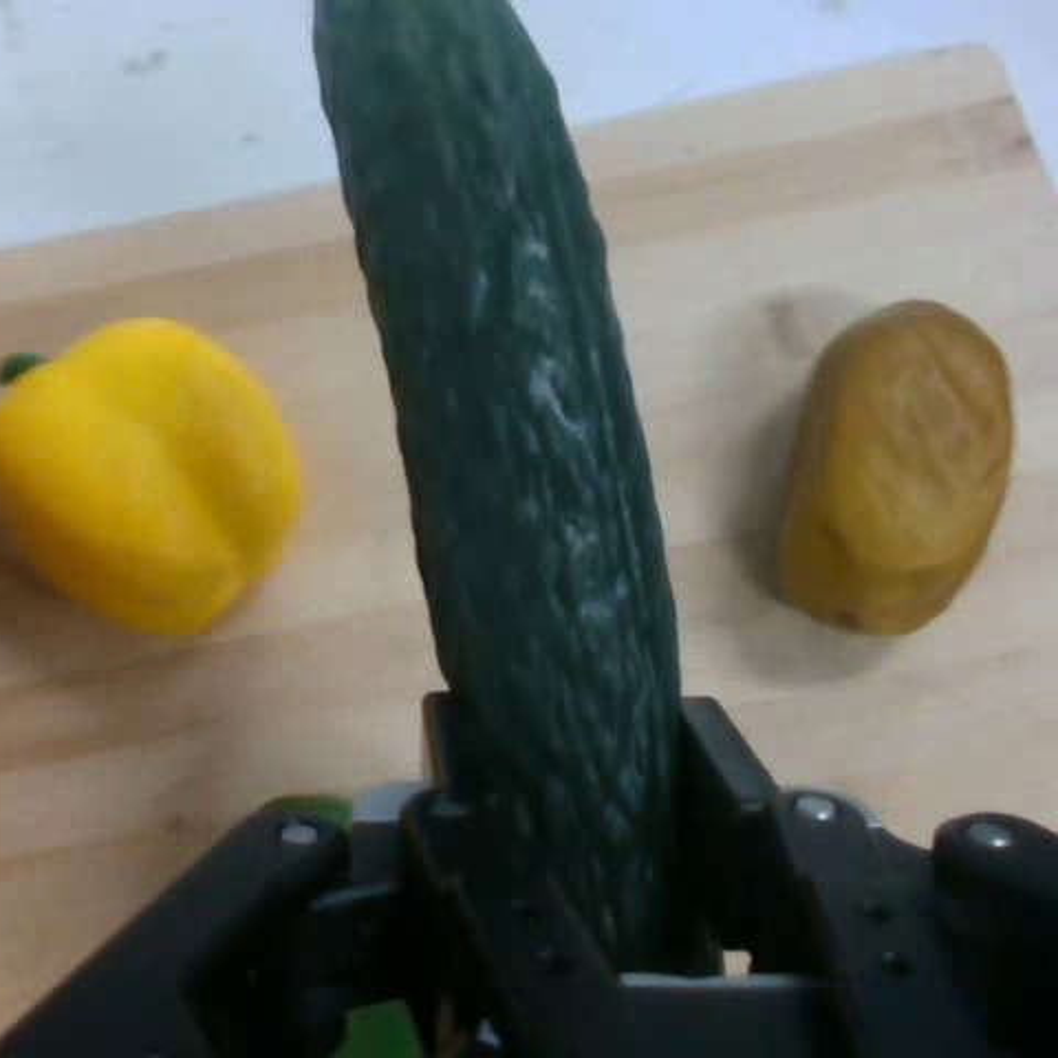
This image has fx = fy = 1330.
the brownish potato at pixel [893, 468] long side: 3.4 inches.
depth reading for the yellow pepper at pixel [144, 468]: 12.8 inches.
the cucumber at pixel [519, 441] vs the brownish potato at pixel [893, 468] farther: The brownish potato.
